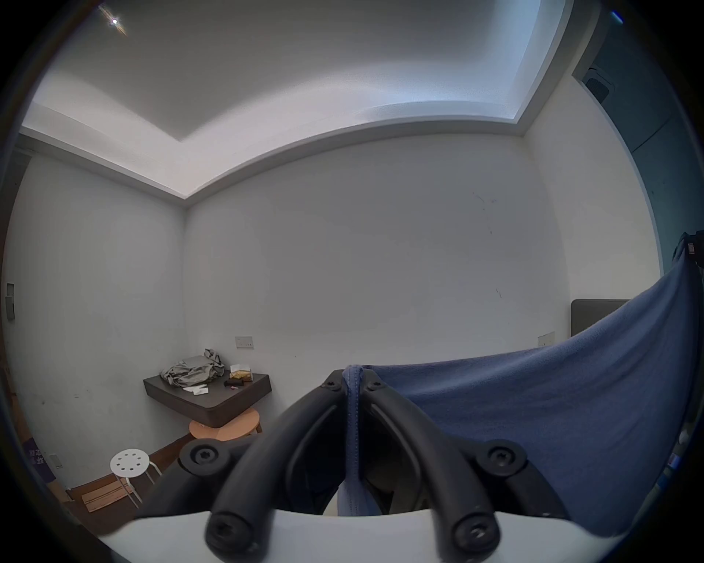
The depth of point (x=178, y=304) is 5.0 ft.
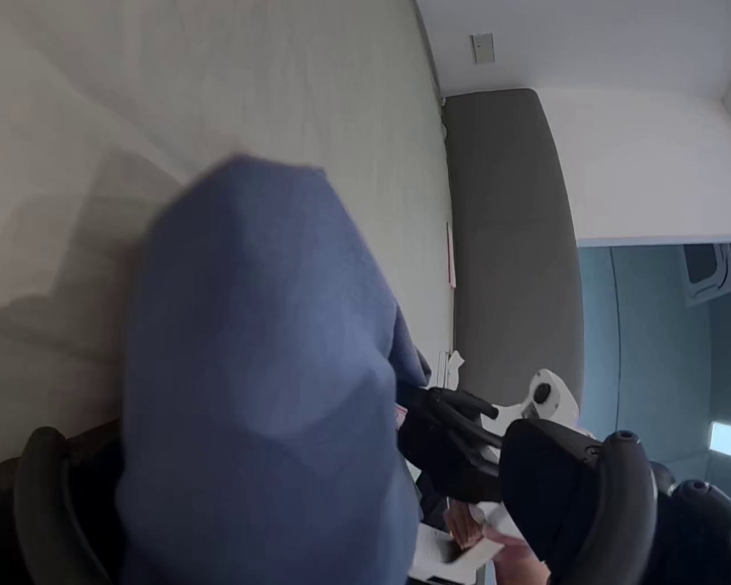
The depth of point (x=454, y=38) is 3.6 ft.
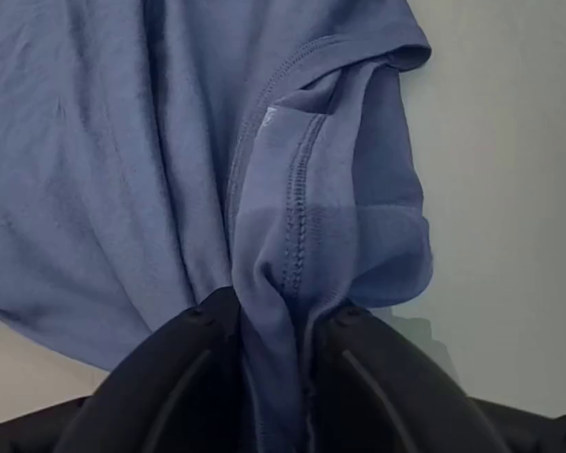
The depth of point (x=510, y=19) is 0.7 ft.
